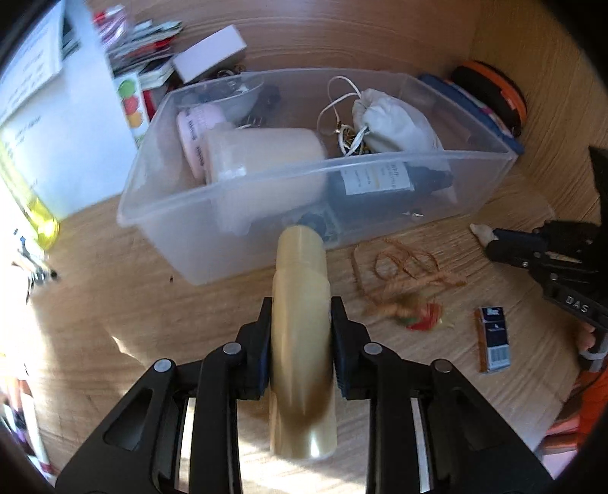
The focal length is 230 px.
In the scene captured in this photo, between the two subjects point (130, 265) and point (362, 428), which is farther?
point (130, 265)

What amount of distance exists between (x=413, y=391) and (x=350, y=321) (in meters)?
0.041

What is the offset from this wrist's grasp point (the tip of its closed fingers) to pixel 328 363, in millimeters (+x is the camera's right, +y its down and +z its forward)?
(10, 13, -44)

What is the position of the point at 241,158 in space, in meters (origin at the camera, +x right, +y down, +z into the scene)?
(-0.030, -0.042, 0.105)

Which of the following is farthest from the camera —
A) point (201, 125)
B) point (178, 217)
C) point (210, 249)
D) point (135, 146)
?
point (135, 146)

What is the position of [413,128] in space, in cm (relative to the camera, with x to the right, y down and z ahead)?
(7.8, -8.4, 13.9)

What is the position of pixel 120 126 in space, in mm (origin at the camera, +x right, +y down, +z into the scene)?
(-158, -103, 134)

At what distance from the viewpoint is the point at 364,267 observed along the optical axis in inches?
5.78

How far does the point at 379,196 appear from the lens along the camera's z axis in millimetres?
117

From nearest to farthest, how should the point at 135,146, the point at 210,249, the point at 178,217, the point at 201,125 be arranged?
the point at 178,217 → the point at 210,249 → the point at 201,125 → the point at 135,146

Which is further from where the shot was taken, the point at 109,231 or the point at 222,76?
the point at 222,76

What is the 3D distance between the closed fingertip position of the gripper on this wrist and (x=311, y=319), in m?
0.040

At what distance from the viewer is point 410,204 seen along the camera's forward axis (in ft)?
0.447

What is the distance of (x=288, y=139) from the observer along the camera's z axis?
12.3 centimetres

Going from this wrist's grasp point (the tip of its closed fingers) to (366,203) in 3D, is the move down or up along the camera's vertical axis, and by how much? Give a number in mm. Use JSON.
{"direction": "up", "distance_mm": 57}

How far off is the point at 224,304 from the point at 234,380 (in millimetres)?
66

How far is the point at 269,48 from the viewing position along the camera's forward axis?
219 millimetres

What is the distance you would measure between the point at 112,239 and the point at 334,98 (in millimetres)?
247

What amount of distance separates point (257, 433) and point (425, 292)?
13.2cm

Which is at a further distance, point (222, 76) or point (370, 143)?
point (222, 76)

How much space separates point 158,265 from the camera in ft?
0.455

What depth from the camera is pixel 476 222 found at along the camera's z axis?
0.581 feet

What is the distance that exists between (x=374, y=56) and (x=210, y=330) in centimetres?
40.0

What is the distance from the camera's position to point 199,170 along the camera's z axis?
0.504 feet

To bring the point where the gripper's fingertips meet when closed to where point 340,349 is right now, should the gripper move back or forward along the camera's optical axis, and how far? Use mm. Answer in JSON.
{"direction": "back", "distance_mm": 51}

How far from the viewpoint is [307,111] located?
0.212 meters

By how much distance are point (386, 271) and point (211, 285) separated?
112 mm
